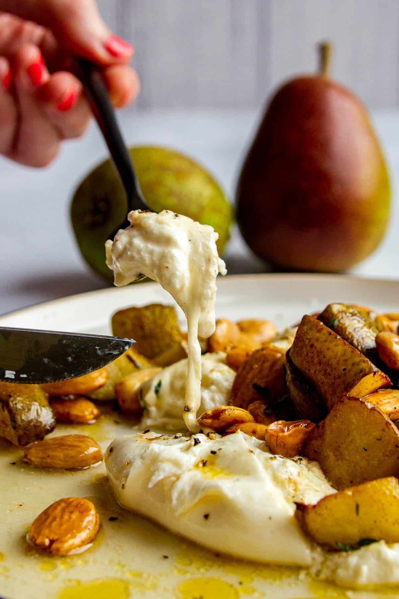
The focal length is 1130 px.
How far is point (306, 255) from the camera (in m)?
0.537
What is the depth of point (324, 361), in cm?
34.5
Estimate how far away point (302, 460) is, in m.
0.326
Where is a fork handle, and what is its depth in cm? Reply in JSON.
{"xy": [111, 132], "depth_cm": 42.6}
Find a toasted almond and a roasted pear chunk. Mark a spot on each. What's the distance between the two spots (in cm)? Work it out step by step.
Toasted almond: at (64, 452), depth ≈ 34.8 cm
Roasted pear chunk: at (333, 364), depth ≈ 34.3 cm
Gap across the image ≈ 8.7 cm
Depth gap = 34.8 - 34.3 = 0.5 cm
Straight-line distance = √(gap across the image² + depth gap²) = √(8.7² + 0.5²) = 8.7 cm
